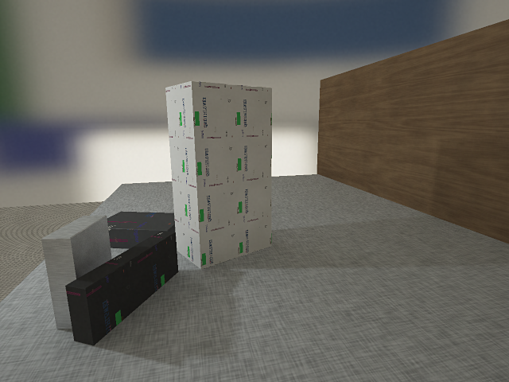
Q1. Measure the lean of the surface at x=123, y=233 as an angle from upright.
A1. 1°

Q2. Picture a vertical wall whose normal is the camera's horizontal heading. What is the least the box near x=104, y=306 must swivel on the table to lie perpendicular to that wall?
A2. 17°

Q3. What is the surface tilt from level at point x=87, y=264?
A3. 90°

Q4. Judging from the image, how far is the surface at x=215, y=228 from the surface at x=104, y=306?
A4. 7in

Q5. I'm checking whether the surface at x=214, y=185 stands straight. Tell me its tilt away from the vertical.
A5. 0°

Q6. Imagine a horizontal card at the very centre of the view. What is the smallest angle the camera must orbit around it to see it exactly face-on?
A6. 77°

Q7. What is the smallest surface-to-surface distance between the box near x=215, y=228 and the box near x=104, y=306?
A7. 1in

